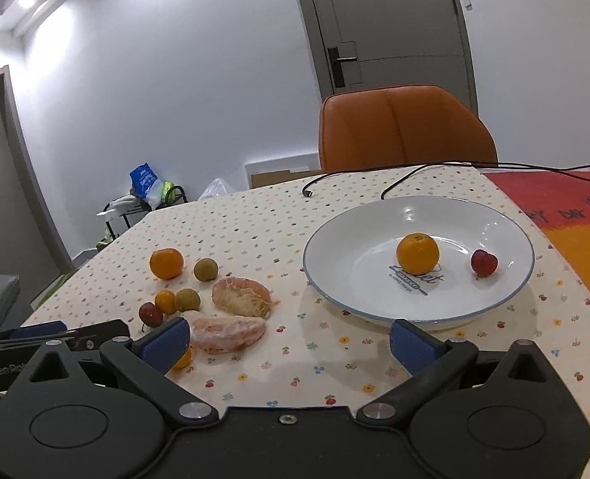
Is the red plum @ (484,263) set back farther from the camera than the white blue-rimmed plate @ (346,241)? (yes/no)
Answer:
no
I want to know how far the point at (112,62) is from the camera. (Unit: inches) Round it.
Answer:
~64 inches
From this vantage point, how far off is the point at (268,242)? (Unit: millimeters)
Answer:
~405 millimeters
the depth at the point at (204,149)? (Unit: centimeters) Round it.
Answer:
~186 centimeters
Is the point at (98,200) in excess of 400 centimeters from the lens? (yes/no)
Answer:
no
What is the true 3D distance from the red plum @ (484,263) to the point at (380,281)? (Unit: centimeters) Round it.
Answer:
~10 centimeters
